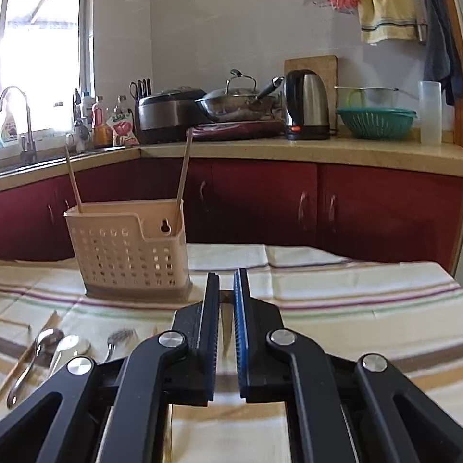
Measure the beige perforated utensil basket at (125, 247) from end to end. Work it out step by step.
True size ~ 15.8 cm
Edges: (125, 201), (130, 299)
Size in pixels = sqrt((130 - 125)**2 + (299 - 201)**2) = 98 px
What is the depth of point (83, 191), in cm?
96.1
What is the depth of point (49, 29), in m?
1.278
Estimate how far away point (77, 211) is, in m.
0.456
